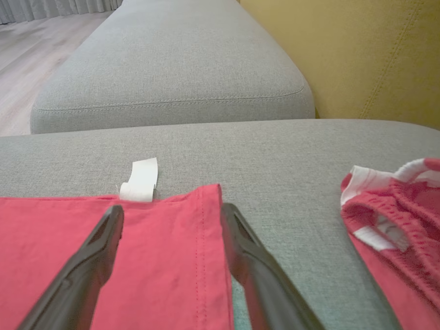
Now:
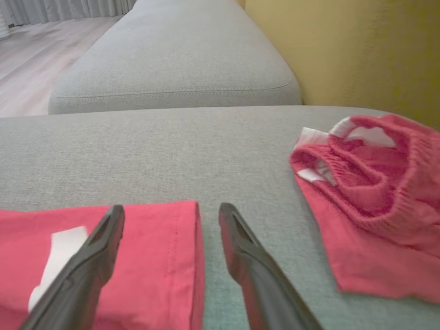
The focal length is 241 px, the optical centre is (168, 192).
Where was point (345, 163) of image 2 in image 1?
[418, 222]
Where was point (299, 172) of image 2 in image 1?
[355, 232]
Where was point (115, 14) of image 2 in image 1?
[103, 10]
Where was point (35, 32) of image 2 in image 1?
[21, 30]
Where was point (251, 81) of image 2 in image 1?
[260, 87]
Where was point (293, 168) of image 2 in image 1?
[347, 225]
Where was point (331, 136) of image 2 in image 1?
[394, 182]
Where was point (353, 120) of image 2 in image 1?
[425, 163]
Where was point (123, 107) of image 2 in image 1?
[115, 120]
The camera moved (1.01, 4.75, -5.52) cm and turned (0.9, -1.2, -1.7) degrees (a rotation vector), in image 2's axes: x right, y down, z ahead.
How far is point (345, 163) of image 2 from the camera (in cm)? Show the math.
Match in image 1: (418, 222)
Lens distortion: too large to triangulate
Depth by eye ≈ 18.6 cm
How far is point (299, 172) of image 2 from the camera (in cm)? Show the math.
Match in image 1: (355, 232)
Lens distortion: small
With the camera's turn undone = (355, 232) rotated by (-0.9, 1.2, 1.7) degrees = (362, 242)
Shift in y = 242 − 172 = 70 px
Pixels from centre = 242 − 192 = 50 px
Depth = (focal length × move down − pixels from centre × move ahead) / shift = (241 × 4.75 − 50 × (-5.52)) / 70 = (1144.75 − (-276)) / 70 = 1420.75 / 70 = 20.3 cm
